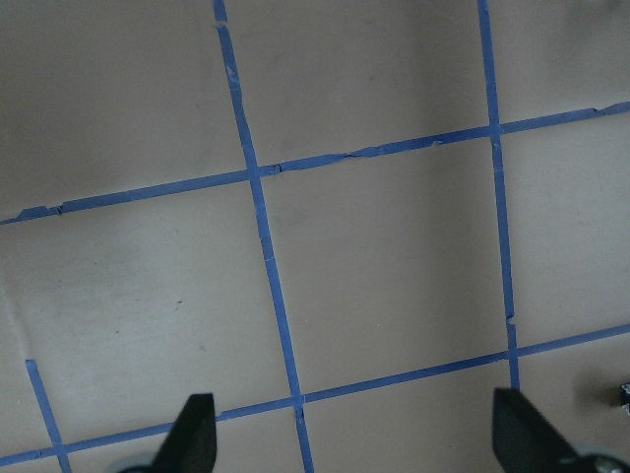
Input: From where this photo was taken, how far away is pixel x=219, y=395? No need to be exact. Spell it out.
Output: forty-seven centimetres
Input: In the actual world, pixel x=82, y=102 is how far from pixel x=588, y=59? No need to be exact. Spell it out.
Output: forty-seven centimetres
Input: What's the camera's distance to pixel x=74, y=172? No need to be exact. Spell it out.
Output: forty-one centimetres
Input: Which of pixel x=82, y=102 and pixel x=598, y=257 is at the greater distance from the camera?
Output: pixel x=598, y=257
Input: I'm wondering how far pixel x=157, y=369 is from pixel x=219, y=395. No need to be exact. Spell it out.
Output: seven centimetres
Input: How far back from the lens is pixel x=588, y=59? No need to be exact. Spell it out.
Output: forty-four centimetres
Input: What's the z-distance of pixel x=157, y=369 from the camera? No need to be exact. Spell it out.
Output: forty-six centimetres
